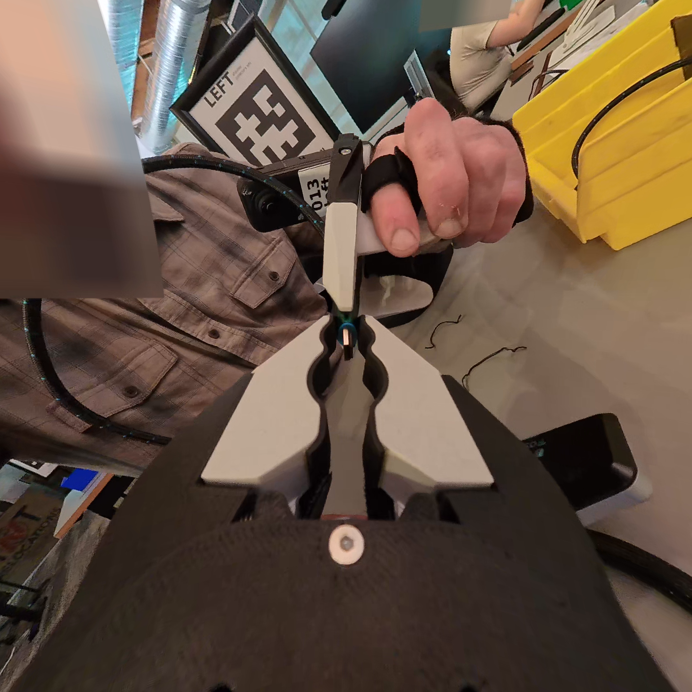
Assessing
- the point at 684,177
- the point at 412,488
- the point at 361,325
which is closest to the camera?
the point at 412,488

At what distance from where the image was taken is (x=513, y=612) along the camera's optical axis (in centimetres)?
4.3

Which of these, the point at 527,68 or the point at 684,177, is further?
the point at 527,68

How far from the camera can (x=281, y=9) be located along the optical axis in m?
4.097

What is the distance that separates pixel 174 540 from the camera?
5.3 centimetres

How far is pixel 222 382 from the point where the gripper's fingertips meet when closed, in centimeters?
24.7

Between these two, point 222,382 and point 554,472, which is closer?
point 554,472

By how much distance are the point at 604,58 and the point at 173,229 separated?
0.511 m

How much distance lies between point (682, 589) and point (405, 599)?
15.1 centimetres

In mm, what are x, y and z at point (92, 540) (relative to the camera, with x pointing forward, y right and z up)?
(3062, -2678, -2051)

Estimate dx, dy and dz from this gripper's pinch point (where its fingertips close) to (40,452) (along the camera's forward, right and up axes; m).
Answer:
(0.121, -0.288, -0.115)

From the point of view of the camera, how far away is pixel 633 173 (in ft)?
0.673

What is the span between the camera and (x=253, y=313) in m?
0.384

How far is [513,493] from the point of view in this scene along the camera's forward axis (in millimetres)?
62

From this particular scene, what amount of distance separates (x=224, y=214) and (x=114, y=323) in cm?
19.4

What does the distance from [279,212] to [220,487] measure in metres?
0.221

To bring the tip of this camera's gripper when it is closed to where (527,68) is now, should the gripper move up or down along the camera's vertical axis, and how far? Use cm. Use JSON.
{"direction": "up", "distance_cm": 108.5}

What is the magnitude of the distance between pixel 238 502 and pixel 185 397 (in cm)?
30.9

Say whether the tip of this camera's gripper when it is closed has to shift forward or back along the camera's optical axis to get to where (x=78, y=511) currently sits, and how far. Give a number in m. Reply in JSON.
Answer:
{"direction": "forward", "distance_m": 1.236}

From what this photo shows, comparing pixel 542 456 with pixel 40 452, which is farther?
pixel 40 452

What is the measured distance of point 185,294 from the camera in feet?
1.117

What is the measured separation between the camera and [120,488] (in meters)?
1.595

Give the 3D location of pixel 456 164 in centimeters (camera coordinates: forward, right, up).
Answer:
(13.2, 5.1, 8.3)

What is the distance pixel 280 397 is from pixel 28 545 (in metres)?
5.639

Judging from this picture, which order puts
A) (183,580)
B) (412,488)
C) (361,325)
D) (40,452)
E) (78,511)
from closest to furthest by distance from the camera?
1. (183,580)
2. (412,488)
3. (361,325)
4. (40,452)
5. (78,511)

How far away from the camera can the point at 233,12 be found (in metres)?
3.672

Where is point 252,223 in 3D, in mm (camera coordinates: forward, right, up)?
(235, -75, 99)
